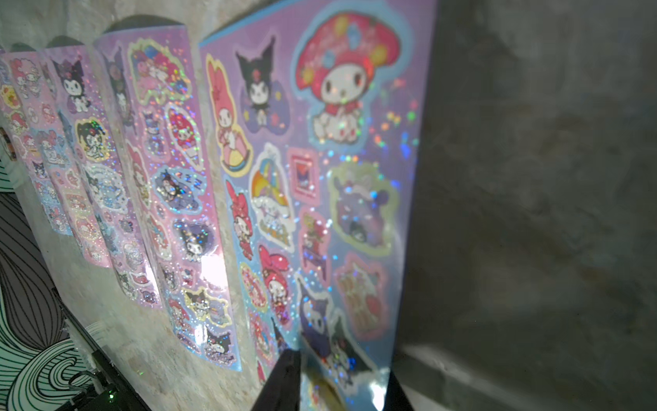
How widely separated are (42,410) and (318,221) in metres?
0.923

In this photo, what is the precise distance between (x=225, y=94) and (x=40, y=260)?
707 millimetres

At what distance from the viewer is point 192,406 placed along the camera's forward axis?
23.0 centimetres

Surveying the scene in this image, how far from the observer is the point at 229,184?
3.82 inches

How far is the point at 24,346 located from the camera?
0.527 meters

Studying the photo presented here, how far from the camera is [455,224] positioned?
0.064 metres

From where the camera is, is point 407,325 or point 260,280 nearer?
point 407,325

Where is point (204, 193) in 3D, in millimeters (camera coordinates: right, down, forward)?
(-52, -5, 109)

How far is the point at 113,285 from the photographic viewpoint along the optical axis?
249mm

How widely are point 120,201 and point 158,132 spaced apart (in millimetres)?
79

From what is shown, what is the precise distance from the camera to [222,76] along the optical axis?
8.2 cm

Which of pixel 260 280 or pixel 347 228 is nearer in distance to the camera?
pixel 347 228

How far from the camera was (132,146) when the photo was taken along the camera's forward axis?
12.7 cm

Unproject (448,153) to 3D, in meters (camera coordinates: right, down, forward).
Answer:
(0.027, -0.011, 0.059)

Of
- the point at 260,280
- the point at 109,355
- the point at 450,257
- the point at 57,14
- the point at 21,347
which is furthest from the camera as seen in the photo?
the point at 21,347

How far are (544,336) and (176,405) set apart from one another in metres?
0.329

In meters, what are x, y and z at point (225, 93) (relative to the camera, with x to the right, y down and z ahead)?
(-0.032, -0.033, 0.083)

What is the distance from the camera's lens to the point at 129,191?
147mm

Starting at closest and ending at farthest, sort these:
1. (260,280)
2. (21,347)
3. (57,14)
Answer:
(260,280) → (57,14) → (21,347)

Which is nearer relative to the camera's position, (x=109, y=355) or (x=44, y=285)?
(x=109, y=355)

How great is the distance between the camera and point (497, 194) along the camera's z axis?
57 millimetres

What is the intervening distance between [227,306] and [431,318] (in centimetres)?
10.3

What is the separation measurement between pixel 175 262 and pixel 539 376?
158mm
